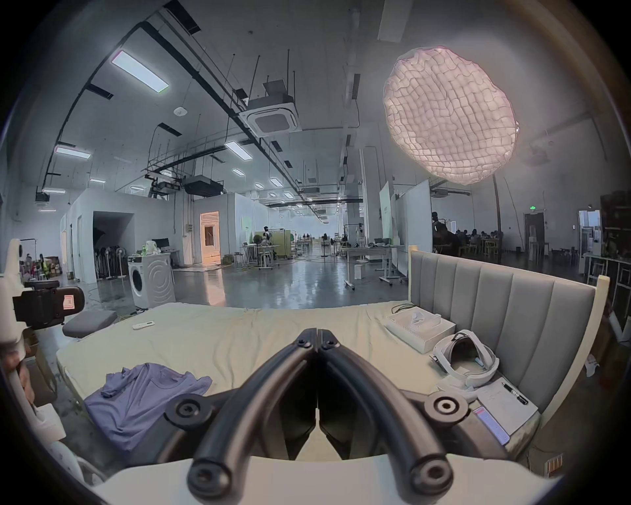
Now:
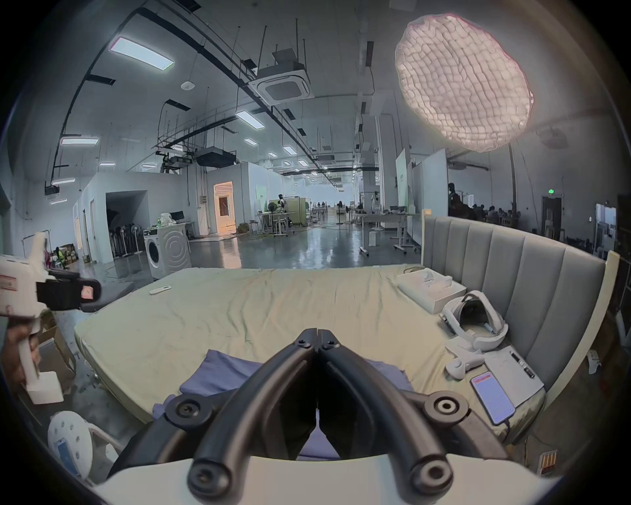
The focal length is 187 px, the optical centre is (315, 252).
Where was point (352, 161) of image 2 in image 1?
[337, 194]
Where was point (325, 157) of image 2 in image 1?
[310, 190]
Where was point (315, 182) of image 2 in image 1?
[300, 214]
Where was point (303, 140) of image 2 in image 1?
[289, 172]
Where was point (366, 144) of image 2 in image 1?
[350, 177]
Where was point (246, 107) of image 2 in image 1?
[236, 137]
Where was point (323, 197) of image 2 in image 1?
[308, 228]
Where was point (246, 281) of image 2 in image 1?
[232, 322]
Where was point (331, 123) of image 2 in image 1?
[317, 156]
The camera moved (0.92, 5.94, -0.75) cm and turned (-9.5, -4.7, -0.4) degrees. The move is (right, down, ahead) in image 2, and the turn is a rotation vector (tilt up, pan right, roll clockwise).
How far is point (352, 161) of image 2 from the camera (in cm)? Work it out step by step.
In image 1: (337, 194)
Lens distortion: too large to triangulate
Depth by eye ~ 716.8 cm
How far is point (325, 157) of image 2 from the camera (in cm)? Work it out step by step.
In image 1: (310, 190)
Lens distortion: too large to triangulate
Depth by eye ~ 713.5 cm
